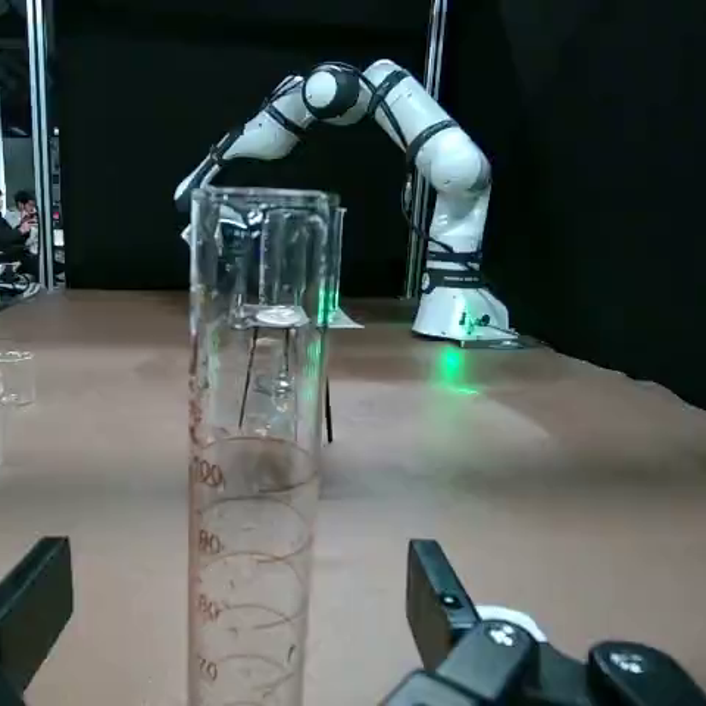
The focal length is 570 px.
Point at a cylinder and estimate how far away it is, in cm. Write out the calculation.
Pixel: (265, 243)
Opposite edges: (190, 446), (319, 448)
Size in pixels = √((319 − 190)² + (448 − 446)²) = 129 px
True size ≈ 2.8 cm
Depth = focal length × true size ÷ size in pixels = 570 × 2.8 ÷ 129 = 12.4 cm
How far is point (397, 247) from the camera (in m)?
1.842
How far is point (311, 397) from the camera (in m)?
0.124
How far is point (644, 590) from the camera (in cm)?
38.1
